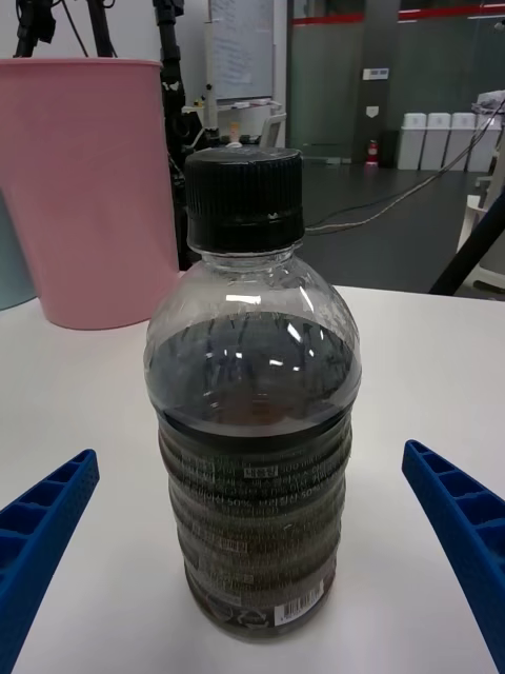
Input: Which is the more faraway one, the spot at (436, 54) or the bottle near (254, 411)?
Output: the spot at (436, 54)
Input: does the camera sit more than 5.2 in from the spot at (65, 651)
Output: yes
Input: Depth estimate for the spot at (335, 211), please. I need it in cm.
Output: 397 cm
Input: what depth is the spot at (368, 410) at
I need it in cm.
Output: 29 cm
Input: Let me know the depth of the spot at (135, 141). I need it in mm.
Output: 340 mm
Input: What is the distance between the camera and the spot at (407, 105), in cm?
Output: 549 cm
